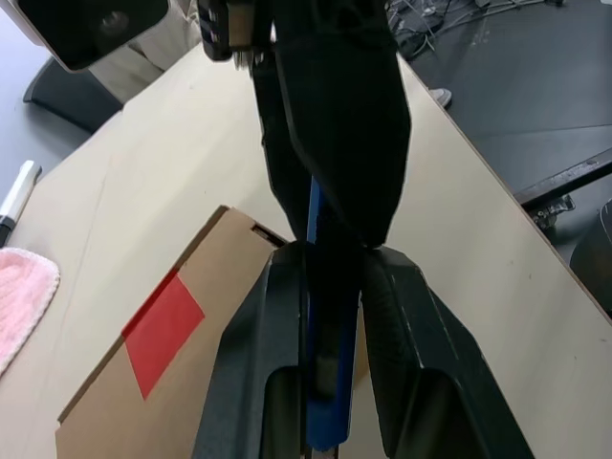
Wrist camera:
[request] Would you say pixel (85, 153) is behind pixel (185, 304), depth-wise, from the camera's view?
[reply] Yes.
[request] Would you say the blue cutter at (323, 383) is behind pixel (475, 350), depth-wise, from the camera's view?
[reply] Yes.
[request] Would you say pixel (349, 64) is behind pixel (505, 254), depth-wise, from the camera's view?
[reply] No.
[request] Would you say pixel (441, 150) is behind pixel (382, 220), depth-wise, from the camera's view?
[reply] Yes.
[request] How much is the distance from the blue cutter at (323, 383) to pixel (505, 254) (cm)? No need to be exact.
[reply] roughly 14 centimetres
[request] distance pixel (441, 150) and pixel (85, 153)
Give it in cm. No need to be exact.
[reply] It's about 79 centimetres.
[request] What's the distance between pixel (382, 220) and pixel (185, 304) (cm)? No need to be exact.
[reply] It's about 11 centimetres.
